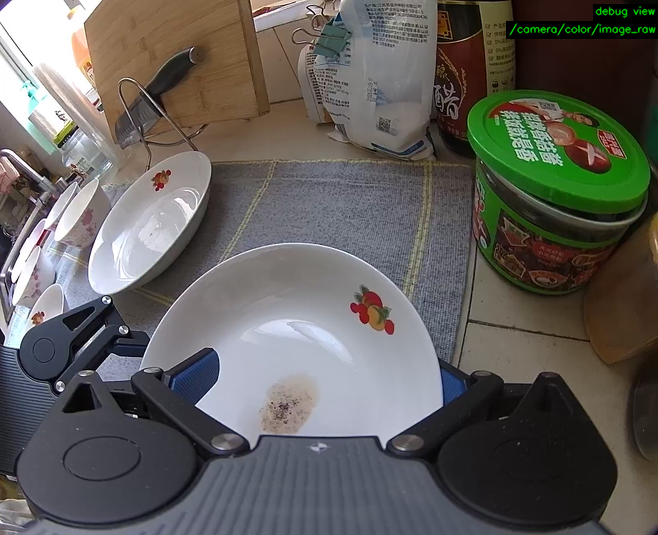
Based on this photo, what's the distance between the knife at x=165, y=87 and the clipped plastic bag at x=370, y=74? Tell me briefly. Around 21.6 centimeters.
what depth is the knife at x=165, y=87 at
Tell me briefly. Maybe 24.3 centimeters.
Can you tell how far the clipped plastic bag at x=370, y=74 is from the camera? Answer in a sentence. The clipped plastic bag at x=370, y=74 sits about 17.6 centimeters away.
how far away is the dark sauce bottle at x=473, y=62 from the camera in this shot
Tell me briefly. Somewhere near 13.2 centimeters.
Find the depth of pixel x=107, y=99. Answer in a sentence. I'd estimate 33.3 centimeters.
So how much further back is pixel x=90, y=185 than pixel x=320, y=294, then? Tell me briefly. By about 19.1 centimeters.
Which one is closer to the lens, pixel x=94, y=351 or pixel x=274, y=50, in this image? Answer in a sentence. The nearer one is pixel x=94, y=351.
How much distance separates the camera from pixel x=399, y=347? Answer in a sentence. It's about 12.9 centimeters away.
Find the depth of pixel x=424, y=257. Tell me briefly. 17.9 centimeters or so.
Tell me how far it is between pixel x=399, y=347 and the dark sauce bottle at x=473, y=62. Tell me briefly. Roughly 17.3 centimeters.
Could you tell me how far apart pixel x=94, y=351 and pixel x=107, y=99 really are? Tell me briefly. Approximately 42.4 centimeters.
